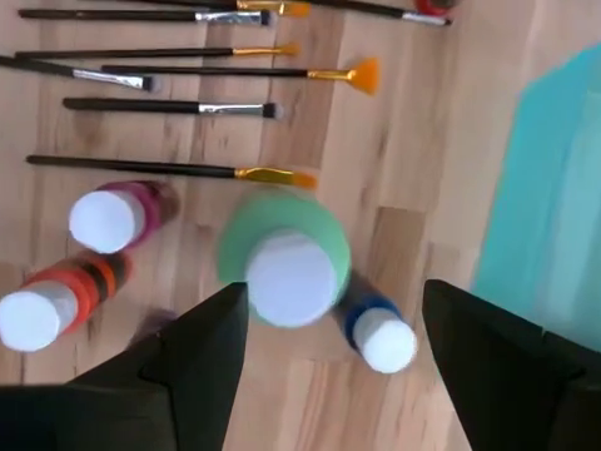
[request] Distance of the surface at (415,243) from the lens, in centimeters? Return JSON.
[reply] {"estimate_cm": 29.6}
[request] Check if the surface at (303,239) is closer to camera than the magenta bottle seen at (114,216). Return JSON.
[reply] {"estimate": true}
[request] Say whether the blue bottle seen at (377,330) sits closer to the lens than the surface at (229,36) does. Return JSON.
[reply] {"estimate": true}
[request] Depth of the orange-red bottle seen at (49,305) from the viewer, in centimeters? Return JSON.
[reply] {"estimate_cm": 17.5}
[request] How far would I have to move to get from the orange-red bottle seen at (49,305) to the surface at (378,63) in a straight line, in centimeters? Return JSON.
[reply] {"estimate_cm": 24.0}
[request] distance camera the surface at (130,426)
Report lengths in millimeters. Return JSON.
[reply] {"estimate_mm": 47}
